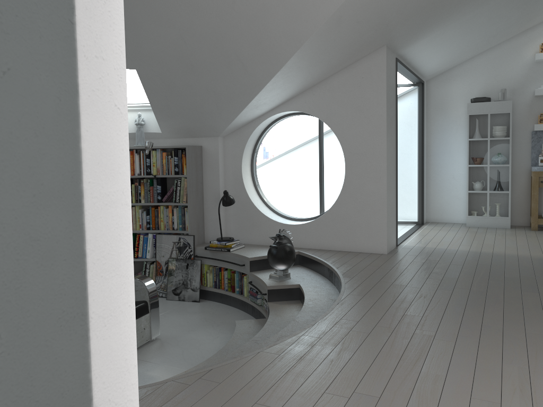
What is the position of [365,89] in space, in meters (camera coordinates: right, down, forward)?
(1.11, -1.18, 5.59)

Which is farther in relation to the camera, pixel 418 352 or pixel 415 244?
pixel 415 244

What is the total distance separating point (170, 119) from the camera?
626cm

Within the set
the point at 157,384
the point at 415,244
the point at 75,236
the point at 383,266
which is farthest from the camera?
the point at 415,244

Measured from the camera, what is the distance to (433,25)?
5425mm

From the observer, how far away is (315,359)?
8.90 ft

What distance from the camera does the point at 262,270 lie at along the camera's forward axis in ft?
18.5

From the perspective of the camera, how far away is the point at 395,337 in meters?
3.02

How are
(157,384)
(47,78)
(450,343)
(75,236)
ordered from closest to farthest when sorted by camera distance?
(47,78) → (75,236) → (157,384) → (450,343)

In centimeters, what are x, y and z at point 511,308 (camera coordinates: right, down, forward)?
(182, 90, 355)

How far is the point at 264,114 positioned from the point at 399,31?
1976 mm

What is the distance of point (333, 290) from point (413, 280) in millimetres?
798

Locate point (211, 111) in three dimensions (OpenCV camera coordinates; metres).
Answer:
(-0.75, -0.98, 5.88)

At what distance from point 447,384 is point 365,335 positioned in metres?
0.74

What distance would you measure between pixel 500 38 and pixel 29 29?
7.76 m

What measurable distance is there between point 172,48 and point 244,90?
90cm

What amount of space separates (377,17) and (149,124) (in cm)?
347

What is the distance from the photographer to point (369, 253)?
566cm

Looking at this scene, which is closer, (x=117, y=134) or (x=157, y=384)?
(x=117, y=134)

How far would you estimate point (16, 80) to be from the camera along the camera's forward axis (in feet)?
3.18

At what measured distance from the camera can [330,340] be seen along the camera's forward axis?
2993 millimetres

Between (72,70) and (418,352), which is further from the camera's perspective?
(418,352)

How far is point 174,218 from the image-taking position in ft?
21.1
